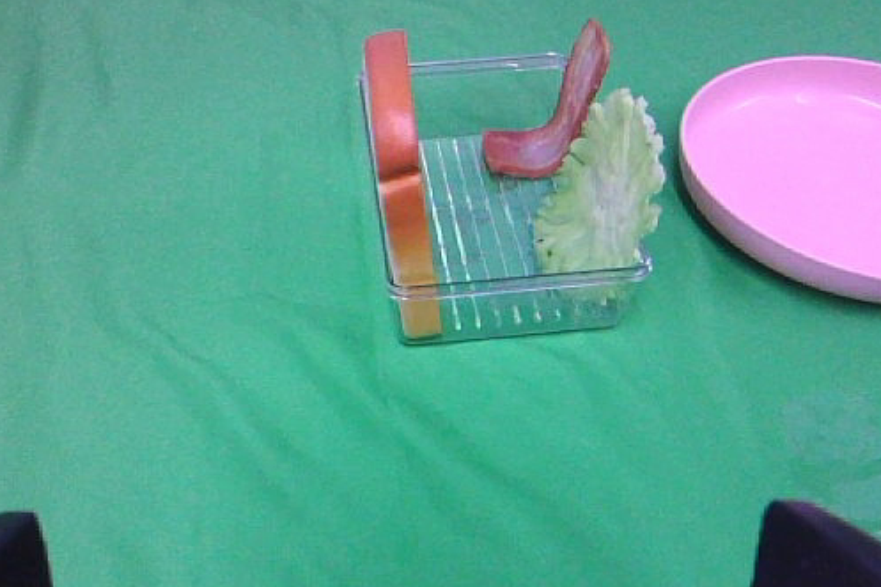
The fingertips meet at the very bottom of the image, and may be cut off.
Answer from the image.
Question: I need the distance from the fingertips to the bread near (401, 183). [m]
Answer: roughly 0.29m

